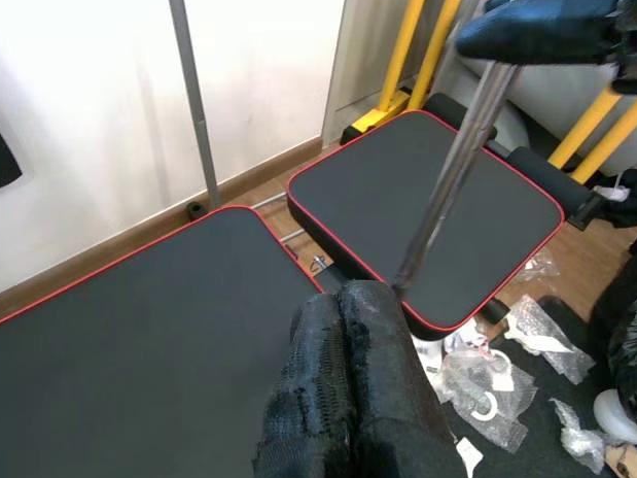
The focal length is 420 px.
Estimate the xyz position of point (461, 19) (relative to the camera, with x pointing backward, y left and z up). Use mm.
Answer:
(-1036, -359, 551)

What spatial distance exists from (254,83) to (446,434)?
0.929 m

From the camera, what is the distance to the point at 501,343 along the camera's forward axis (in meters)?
0.953

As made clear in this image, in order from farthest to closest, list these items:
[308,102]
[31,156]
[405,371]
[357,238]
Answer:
1. [308,102]
2. [31,156]
3. [357,238]
4. [405,371]

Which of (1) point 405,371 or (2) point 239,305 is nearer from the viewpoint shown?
(1) point 405,371

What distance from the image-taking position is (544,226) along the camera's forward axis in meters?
0.562

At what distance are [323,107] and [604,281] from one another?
88.7cm

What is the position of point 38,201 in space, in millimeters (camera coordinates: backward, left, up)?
(-742, 501, 67)

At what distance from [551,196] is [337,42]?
24.93 inches

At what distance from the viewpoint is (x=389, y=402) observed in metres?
0.063

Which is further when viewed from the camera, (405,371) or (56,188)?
(56,188)

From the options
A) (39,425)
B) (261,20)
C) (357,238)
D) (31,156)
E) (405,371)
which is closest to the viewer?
(405,371)

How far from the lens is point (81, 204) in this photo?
2.665 ft

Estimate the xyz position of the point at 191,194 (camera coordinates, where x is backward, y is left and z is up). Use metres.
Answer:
(-1.020, 0.309, 0.109)

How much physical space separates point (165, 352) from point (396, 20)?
1187mm

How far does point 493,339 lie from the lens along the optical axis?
961mm

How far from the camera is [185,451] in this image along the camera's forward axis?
0.360m

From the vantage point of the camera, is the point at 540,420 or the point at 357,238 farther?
the point at 540,420

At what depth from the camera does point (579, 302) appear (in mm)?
1061

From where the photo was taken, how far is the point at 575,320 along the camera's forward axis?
1017mm

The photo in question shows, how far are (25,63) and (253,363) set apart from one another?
0.530 meters

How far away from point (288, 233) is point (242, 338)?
664 mm

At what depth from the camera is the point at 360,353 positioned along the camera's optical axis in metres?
0.072
